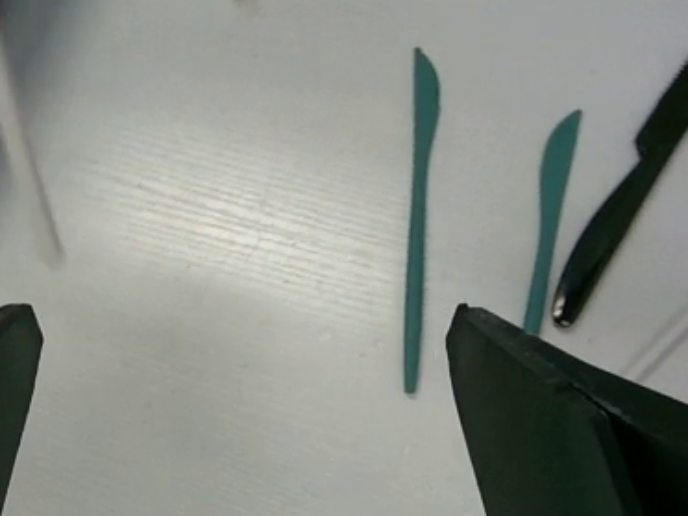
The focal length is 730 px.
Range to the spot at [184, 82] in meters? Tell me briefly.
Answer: In this image, the depth of the spot at [184, 82] is roughly 0.418 m.
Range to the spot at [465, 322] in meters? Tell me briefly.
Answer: In this image, the depth of the spot at [465, 322] is roughly 0.143 m.
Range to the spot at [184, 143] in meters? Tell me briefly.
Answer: In this image, the depth of the spot at [184, 143] is roughly 0.406 m.
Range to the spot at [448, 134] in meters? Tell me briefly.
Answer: In this image, the depth of the spot at [448, 134] is roughly 0.392 m.
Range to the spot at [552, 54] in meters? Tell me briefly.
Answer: In this image, the depth of the spot at [552, 54] is roughly 0.399 m.
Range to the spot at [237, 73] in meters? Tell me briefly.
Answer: In this image, the depth of the spot at [237, 73] is roughly 0.416 m.
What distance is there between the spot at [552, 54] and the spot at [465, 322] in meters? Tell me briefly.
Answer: The spot at [465, 322] lies at a distance from the spot at [552, 54] of about 0.296 m.
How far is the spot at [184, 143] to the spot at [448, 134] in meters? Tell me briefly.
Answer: Measured in 3D, the distance from the spot at [184, 143] to the spot at [448, 134] is 0.146 m.
